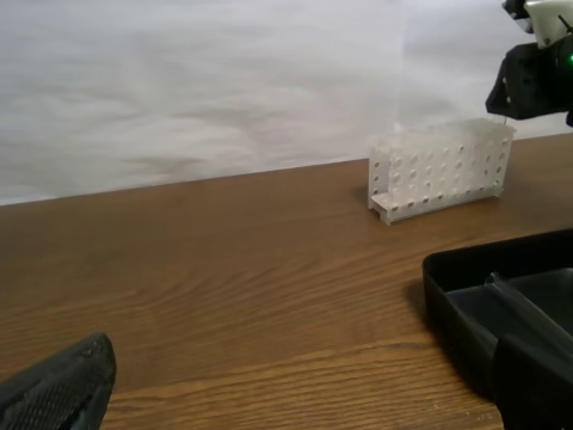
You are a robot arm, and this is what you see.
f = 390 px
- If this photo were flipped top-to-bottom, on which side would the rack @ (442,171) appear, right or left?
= right
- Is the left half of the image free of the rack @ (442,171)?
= yes
